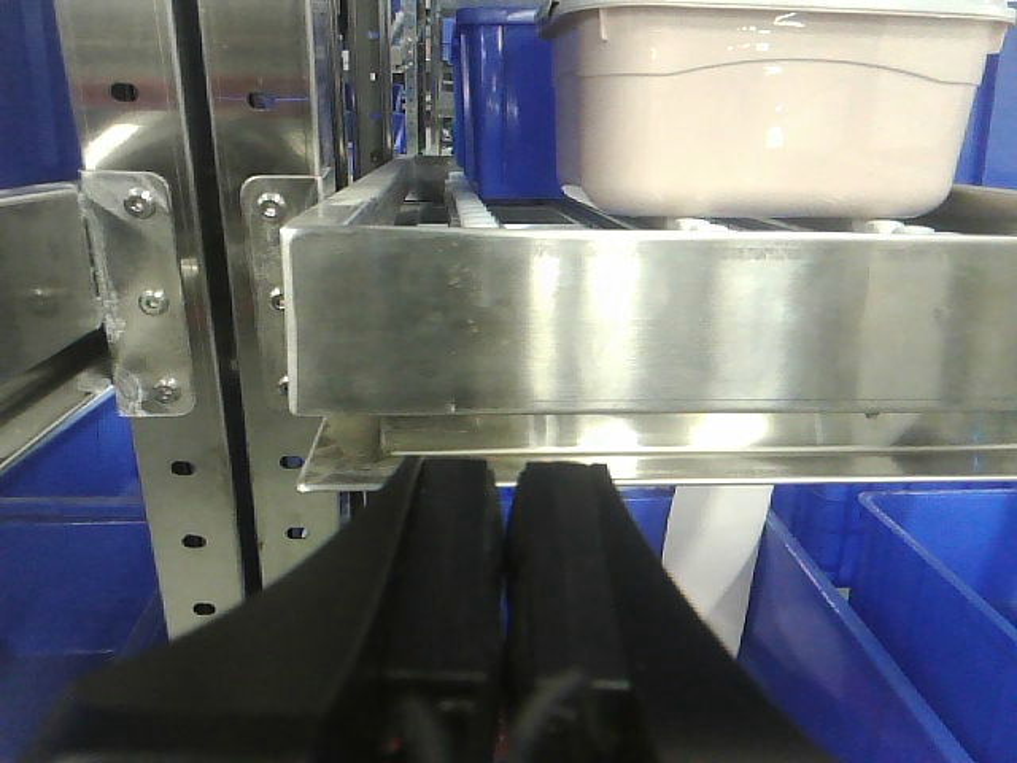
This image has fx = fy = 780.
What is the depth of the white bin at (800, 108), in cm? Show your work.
Actual size ≈ 27.1 cm
Edges: (558, 108), (970, 108)
Apparent size = 970 - 558 = 412 px
Distance from the camera = focal length * actual size / apparent size = 780 * 27.1 / 412 = 51.3 cm
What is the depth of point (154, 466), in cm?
43.0
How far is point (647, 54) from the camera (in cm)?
49.2
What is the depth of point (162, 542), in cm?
44.7
